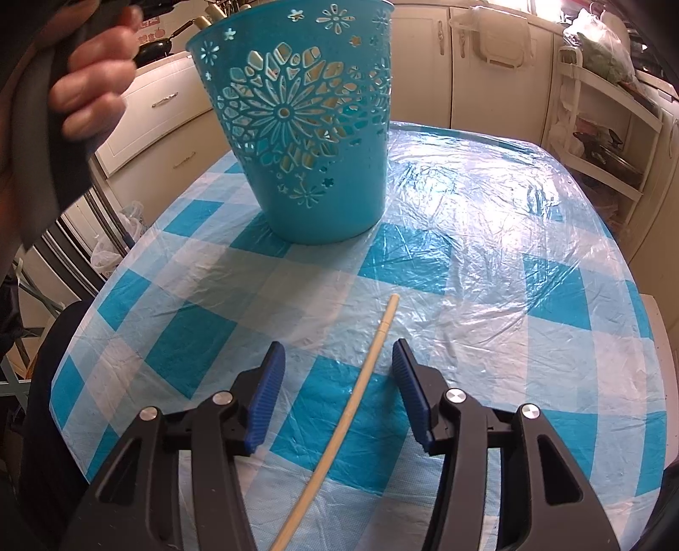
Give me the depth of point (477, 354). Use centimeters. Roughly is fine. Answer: 12
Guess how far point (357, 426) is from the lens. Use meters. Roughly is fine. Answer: 0.11
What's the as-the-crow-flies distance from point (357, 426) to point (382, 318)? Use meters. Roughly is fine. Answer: 0.06
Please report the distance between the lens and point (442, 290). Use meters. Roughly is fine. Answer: 0.15
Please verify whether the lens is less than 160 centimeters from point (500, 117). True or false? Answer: True
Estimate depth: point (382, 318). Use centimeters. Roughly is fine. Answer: 14
